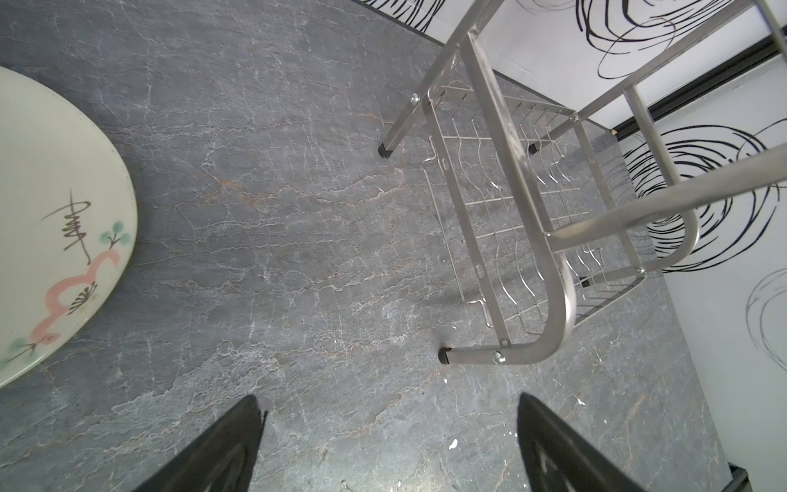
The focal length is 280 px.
how far is the dish rack near x=542, y=244 off the gripper line vertically in the hand cam
up 1.2 centimetres
How far ahead, along the approach direction, is the dish rack near x=542, y=244 from the gripper fingers?
approximately 9.4 centimetres
Please say distance from gripper finger tip until the cream plate near x=67, y=192.
approximately 24.6 centimetres
What left-right shift would put the TCP in line with the dish rack near x=542, y=244?
right 9.7 centimetres
